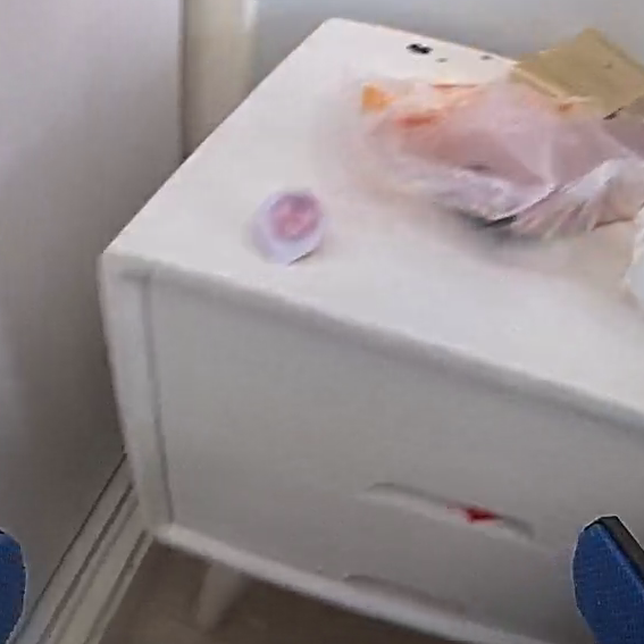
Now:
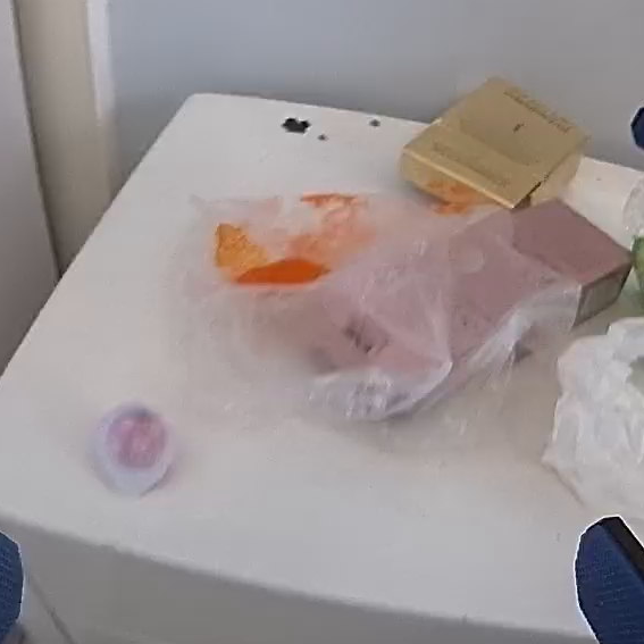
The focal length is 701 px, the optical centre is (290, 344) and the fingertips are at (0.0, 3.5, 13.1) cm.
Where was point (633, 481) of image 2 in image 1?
out of view
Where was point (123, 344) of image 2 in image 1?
[277, 163]
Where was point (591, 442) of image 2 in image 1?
out of view
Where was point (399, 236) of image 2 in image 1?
[513, 108]
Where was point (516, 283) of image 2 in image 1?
[605, 151]
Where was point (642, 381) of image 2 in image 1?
out of view
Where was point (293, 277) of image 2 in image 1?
[427, 121]
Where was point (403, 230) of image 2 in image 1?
[516, 105]
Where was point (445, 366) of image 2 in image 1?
[551, 185]
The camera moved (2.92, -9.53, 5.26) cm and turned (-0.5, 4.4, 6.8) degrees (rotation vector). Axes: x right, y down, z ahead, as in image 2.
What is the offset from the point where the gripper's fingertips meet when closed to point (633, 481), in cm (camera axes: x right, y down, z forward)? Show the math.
Same point in image 1: out of view, so can't triangulate
Depth ≈ 25.9 cm
Right of the camera ≈ 14.0 cm
Down from the camera ≈ 5.6 cm
From the fingertips = (right, down, depth) - fingertips = (14.0, 5.6, 25.9) - (0.0, 3.5, 13.1) = (14.0, 2.1, 12.8) cm
If I closed now, would that point be between the fingertips? no
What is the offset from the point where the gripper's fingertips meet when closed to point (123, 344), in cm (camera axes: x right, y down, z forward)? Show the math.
Same point in image 1: (277, 163)
Lens distortion: small
Corrected for the turn = (277, 163) rotated by (0.5, -4.4, -6.8) degrees = (201, 161)
Disparity in y = 161 - 344 = -183 px
Pixels from centre = 161 - 344 = -183 px
Depth = (focal length × move down - pixels from centre × move ahead) / disparity = (701 × (-9.53) - (-183) × 5.26) / (-183) = (-6680.53 - (-962.58)) / (-183) = -5717.95 / (-183) = 31.2 cm
Right of the camera = (x - centre x) × depth / focal length = (123 - 290) × 31.2 / 701 = -7.4 cm
Down from the camera = (y - centre y) × depth / focal length = (344 - 344) × 31.2 / 701 = 0.0 cm
From the fingertips = (right, down, depth) - fingertips = (-7.4, 0.0, 31.2) - (0.0, 3.5, 13.1) = (-7.4, -3.5, 18.1) cm
If I closed now, would that point be between the fingertips? no
